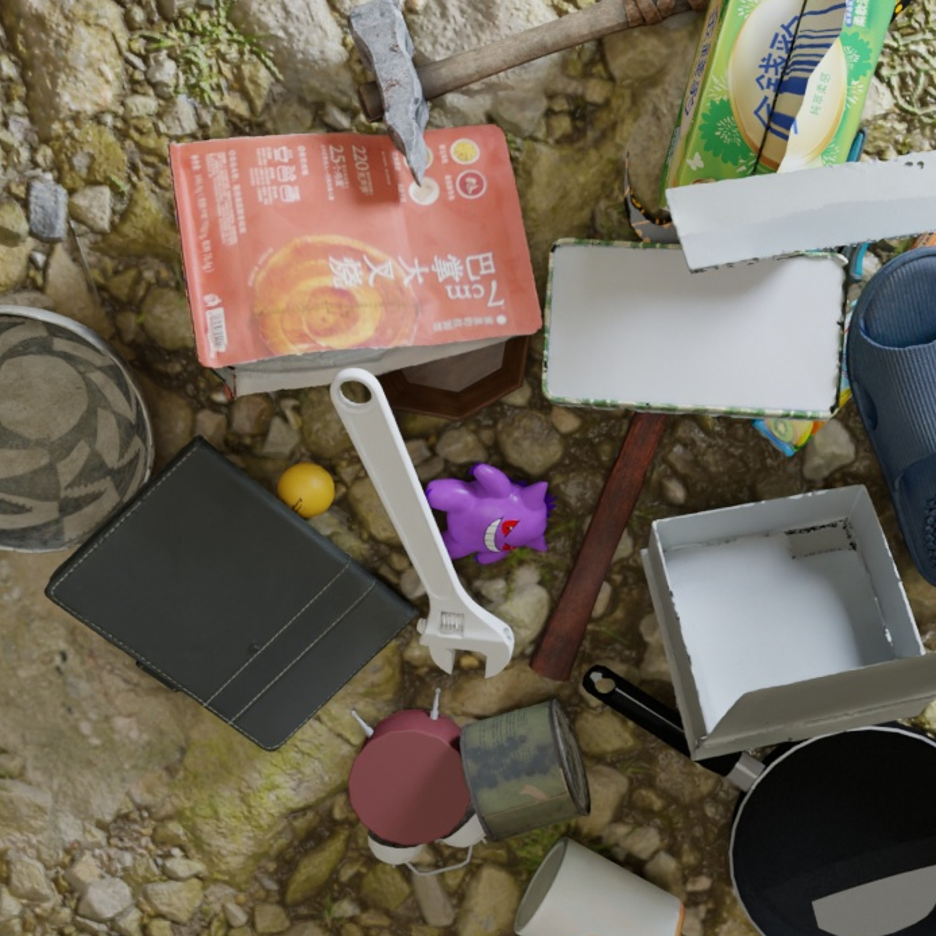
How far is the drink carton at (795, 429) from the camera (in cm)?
88.6
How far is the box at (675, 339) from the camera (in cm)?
84.4
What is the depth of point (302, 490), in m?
0.877
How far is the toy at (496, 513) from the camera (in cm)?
89.5
